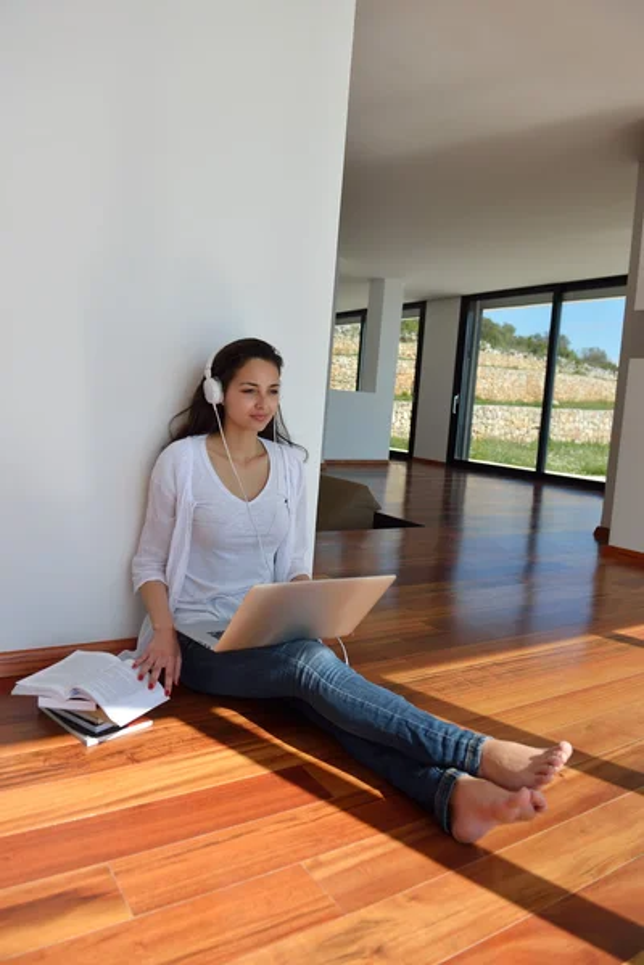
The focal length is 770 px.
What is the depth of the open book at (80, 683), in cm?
181.6
